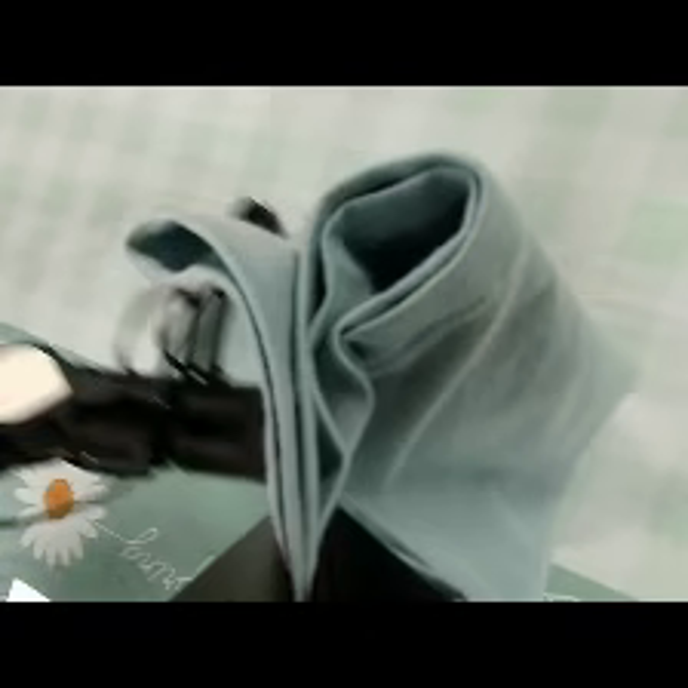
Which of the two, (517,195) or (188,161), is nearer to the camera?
(517,195)

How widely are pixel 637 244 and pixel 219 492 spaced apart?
1.155ft

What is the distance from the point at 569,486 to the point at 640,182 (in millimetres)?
193

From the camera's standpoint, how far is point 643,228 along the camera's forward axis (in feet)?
1.423

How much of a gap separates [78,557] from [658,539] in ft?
1.565

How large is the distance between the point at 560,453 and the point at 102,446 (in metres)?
0.288

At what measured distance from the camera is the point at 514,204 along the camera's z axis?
0.468 meters

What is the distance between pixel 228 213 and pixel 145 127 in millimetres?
139

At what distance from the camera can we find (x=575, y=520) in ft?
1.430

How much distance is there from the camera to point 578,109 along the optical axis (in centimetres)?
46.1

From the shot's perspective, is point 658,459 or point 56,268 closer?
point 658,459

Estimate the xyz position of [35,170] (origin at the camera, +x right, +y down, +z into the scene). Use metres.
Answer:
(-0.272, -0.220, 0.730)

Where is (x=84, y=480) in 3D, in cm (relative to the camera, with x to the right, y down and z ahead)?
(-19.8, 9.1, 65.2)

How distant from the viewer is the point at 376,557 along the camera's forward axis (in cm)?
15.0

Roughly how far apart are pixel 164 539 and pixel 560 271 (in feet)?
1.235

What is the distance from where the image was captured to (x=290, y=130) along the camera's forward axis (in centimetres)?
57.4

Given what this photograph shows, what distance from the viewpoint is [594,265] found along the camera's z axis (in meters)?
0.446

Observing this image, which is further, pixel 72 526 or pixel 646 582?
pixel 72 526

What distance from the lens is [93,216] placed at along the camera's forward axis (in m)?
0.679

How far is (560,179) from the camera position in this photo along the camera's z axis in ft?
1.514

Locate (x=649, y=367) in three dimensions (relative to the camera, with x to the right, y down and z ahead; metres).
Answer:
(0.211, -0.009, 0.424)
